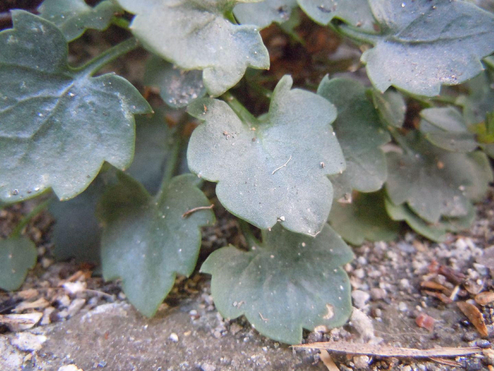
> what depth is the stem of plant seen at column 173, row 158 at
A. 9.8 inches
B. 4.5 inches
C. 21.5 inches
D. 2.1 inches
B
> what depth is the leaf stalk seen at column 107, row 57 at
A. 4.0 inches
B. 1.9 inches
A
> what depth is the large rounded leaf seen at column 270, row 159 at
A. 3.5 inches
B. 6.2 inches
A
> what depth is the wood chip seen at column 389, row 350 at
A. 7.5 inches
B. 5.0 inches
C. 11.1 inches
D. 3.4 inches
D
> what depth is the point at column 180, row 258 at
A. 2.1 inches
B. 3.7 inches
B
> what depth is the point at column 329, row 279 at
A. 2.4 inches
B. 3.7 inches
B
